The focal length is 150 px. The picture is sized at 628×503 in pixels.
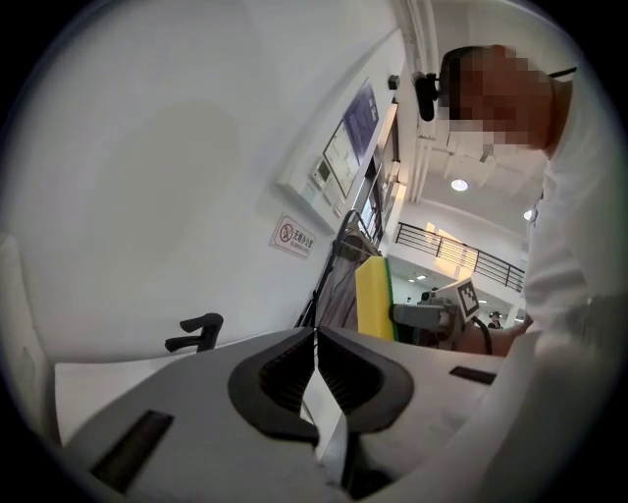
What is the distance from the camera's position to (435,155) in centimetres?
296.8

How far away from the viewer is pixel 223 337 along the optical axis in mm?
389

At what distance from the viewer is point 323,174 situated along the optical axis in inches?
21.07

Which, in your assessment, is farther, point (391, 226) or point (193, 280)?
point (391, 226)

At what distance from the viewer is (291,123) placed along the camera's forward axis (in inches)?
15.11

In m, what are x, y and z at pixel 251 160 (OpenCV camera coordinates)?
(-0.174, -0.241, 0.334)

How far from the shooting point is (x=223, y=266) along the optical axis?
35.7 cm

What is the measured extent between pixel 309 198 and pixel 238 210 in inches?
10.07

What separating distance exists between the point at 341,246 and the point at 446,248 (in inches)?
182.65

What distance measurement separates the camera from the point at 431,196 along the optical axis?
399.1 centimetres

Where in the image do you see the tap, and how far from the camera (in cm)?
(207, 331), 25.4 cm

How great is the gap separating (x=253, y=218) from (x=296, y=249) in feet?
0.825

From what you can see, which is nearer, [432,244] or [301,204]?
[301,204]

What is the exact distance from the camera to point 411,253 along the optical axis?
12.999ft

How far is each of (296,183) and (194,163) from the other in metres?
0.290

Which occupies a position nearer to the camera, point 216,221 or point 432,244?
point 216,221

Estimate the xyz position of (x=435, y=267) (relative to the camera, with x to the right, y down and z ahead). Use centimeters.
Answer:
(346.5, 48.0, 364.2)

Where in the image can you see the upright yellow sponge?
(373, 294)

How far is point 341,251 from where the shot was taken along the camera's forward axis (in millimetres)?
985
